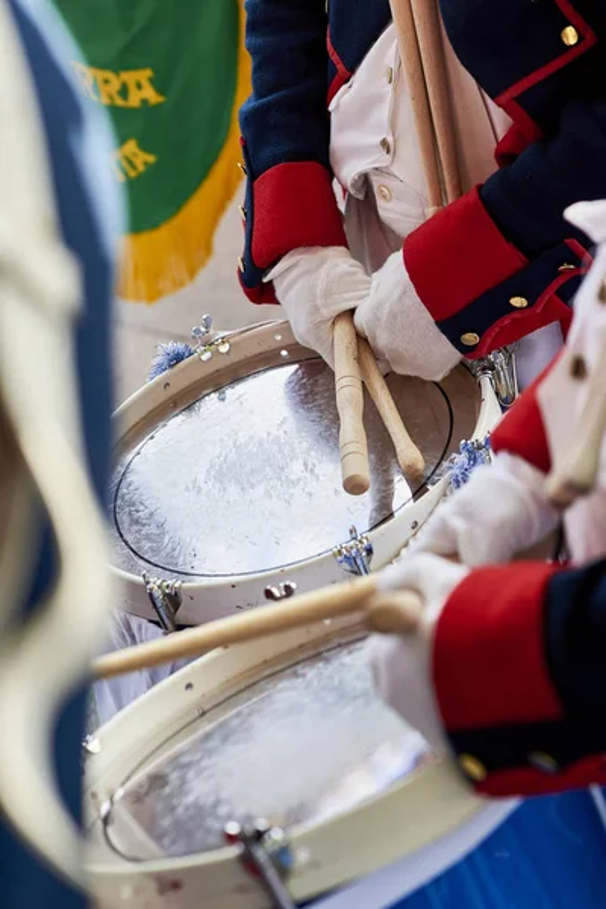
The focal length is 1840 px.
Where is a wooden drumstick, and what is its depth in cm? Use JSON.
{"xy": [268, 624], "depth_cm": 133.4}
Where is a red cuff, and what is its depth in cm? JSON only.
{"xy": [494, 650], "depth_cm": 123.8}
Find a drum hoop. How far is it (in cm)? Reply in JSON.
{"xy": [324, 837], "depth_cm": 130.4}
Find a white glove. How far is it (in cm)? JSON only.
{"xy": [414, 646], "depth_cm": 127.0}
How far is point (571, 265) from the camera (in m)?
1.88
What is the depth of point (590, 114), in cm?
179.9
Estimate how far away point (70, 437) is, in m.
0.97
